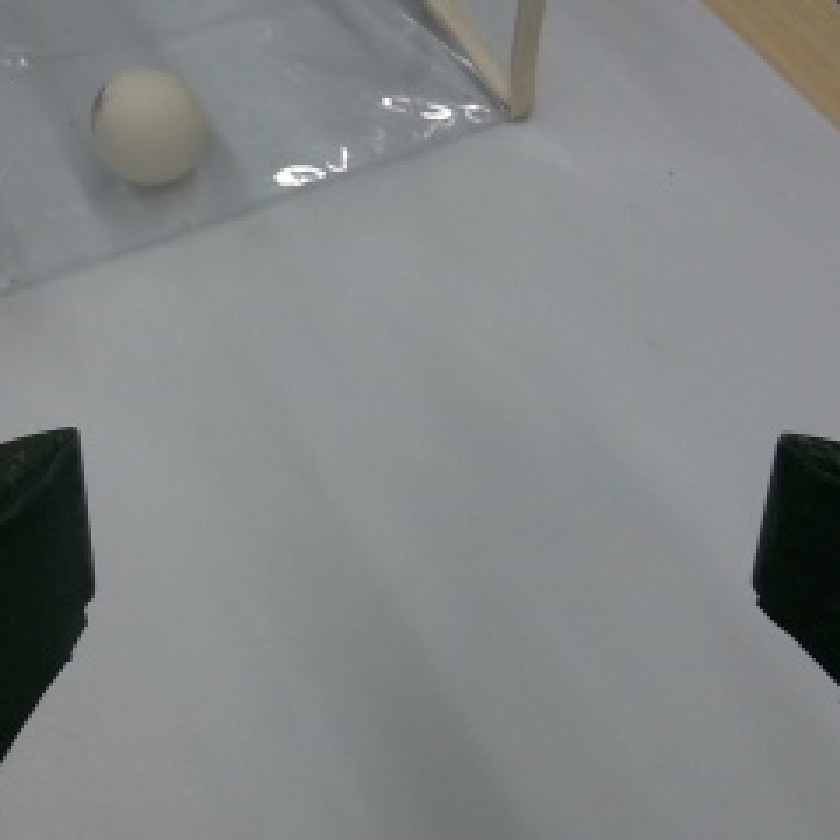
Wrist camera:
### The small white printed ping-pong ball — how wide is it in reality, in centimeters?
4.0

